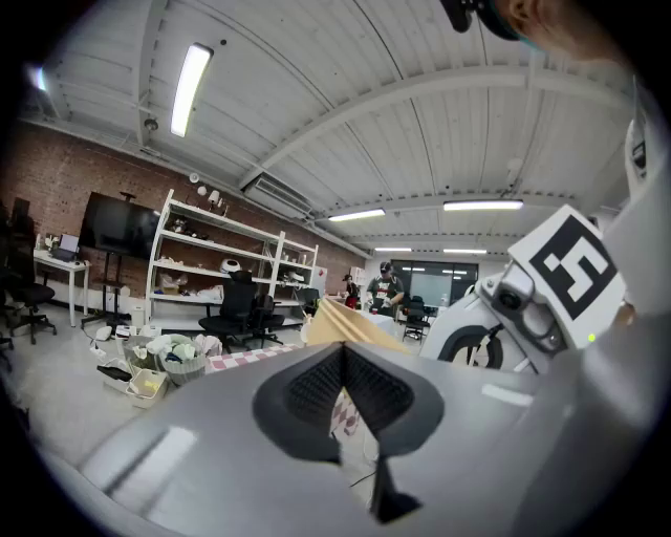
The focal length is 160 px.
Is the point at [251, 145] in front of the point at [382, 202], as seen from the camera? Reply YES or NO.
YES
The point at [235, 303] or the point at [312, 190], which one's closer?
the point at [235, 303]
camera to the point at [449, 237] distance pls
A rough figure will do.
3.6 m
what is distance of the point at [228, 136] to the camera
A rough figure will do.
1.5 m
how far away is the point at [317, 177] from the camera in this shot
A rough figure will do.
2.4 m
